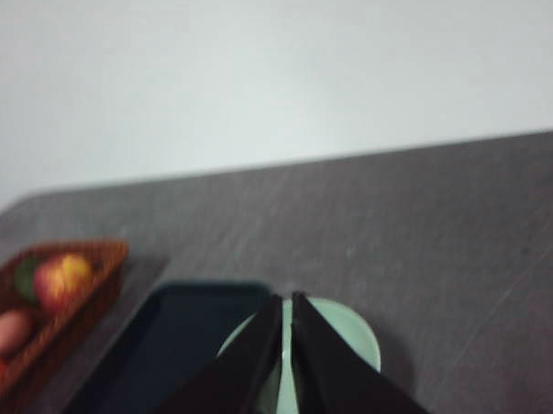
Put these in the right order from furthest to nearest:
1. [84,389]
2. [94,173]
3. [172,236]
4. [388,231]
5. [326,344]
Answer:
1. [94,173]
2. [172,236]
3. [388,231]
4. [84,389]
5. [326,344]

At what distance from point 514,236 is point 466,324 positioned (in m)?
0.140

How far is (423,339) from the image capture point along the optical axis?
0.377m

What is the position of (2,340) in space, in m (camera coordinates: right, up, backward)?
(-0.304, -0.148, -0.467)

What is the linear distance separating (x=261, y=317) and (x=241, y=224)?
528mm

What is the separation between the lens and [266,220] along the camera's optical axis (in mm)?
627

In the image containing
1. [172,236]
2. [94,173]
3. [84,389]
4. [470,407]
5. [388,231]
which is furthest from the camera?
[94,173]

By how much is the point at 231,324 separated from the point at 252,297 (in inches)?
1.72

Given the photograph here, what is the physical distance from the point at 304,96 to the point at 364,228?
0.916 ft

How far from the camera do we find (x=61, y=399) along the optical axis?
16.72 inches

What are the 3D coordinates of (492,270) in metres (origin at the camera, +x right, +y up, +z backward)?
(0.222, -0.066, -0.424)

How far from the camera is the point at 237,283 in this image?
503 millimetres

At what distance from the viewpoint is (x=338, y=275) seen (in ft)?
1.572

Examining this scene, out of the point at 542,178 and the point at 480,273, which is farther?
the point at 542,178

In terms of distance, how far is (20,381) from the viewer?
1.337ft

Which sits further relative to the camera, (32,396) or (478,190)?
(478,190)

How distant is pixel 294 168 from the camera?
754mm

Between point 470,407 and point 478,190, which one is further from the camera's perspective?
point 478,190

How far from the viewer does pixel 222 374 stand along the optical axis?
0.080 metres

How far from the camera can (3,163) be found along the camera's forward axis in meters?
1.015

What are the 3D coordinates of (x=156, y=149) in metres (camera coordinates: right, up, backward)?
(-0.246, 0.118, -0.859)

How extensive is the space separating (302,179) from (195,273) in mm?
252

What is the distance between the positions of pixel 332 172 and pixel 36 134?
0.672 metres
